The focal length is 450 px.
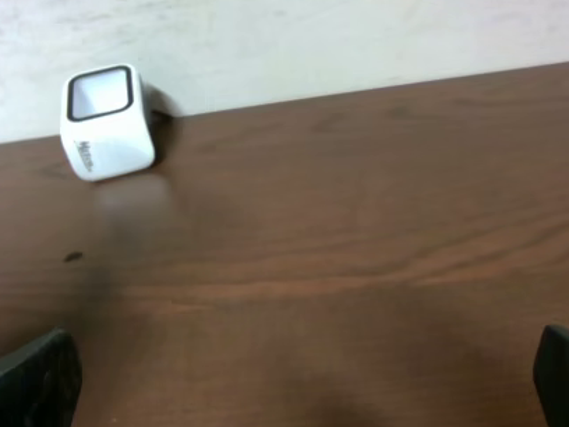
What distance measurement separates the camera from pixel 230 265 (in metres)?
0.351

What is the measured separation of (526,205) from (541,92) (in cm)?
21.6

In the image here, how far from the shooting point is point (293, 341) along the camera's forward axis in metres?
0.283

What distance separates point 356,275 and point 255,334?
0.265ft

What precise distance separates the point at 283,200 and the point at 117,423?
21.9 centimetres

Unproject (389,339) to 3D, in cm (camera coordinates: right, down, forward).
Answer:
(6.4, 7.6, 27.1)

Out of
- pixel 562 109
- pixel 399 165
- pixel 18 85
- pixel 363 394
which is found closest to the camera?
pixel 363 394

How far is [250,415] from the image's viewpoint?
0.818ft

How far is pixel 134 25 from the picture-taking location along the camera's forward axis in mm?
544

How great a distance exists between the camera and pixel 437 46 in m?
0.541

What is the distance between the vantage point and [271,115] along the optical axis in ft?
1.846

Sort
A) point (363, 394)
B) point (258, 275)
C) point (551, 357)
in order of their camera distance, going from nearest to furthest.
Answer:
point (551, 357) → point (363, 394) → point (258, 275)

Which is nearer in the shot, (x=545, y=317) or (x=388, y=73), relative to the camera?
(x=545, y=317)

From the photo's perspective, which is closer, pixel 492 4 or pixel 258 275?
pixel 258 275

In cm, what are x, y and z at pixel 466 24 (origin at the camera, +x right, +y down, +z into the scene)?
(21.7, -22.5, 52.4)

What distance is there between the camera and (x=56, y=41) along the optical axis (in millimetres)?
559

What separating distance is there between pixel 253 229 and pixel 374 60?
300 mm

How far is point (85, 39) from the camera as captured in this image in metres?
0.556

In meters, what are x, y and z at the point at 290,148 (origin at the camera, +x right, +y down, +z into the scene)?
(0.008, -0.069, 0.484)

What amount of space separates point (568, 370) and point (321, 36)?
51.9 centimetres

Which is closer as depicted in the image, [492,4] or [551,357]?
[551,357]

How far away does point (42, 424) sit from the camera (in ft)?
0.273

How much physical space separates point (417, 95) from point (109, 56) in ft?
1.257
